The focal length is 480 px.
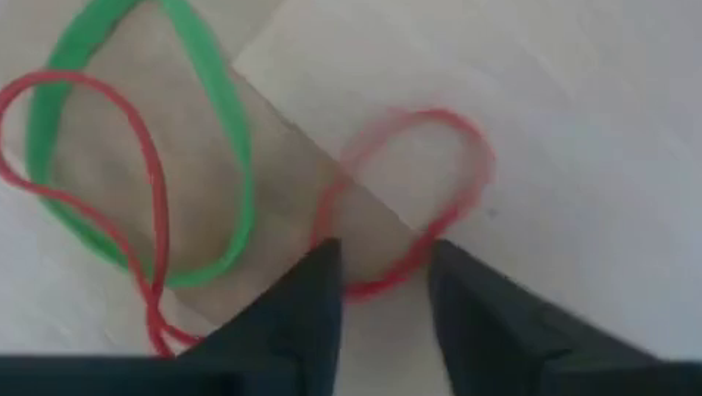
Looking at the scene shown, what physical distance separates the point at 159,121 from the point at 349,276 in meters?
0.048

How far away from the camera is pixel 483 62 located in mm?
93

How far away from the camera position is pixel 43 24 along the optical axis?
0.089 m

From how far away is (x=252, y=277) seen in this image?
0.094 metres

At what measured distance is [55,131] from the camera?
0.301 feet

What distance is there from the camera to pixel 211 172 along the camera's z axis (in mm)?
92

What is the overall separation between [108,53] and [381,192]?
5.9 cm

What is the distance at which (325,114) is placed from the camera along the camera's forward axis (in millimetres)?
93

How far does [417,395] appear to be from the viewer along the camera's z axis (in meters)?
0.100

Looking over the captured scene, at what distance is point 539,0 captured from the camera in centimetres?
9.2

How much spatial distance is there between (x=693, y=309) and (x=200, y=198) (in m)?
0.102

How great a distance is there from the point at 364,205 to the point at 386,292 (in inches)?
0.72

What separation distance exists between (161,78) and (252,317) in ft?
0.167

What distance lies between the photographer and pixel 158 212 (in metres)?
0.091

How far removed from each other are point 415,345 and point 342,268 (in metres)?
0.022

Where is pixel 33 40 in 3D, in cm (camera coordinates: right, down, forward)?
(-6.1, -3.0, 8.9)

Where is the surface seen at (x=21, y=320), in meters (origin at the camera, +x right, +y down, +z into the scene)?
(-0.064, 0.024, 0.092)

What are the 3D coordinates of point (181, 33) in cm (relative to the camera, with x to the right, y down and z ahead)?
(-3.2, -3.1, 9.0)
